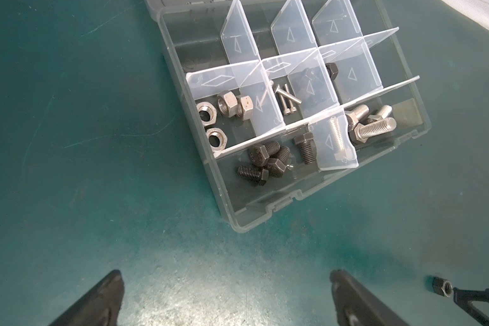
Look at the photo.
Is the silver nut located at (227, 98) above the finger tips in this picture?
yes
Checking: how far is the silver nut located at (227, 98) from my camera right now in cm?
21.5
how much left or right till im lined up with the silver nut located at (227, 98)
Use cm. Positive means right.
0.3
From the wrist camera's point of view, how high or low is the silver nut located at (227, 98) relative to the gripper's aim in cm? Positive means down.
-4.7
